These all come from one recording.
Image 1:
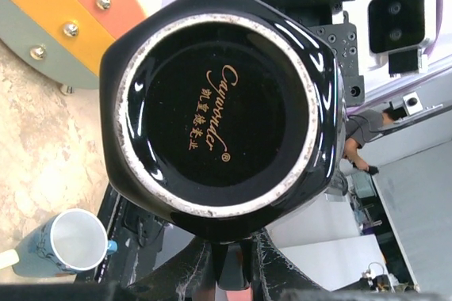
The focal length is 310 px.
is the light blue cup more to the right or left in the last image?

Left

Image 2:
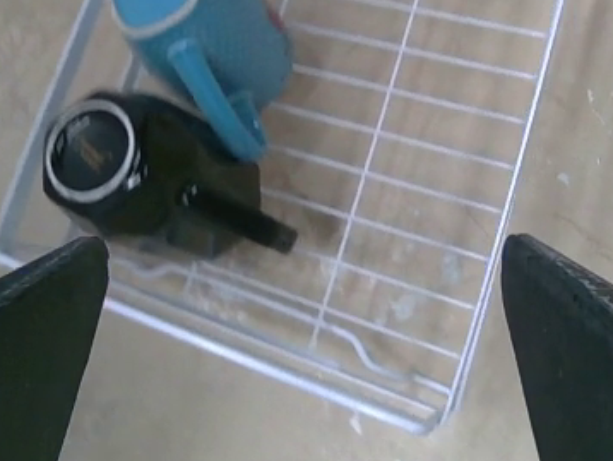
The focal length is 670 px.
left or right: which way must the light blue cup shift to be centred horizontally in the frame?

Right

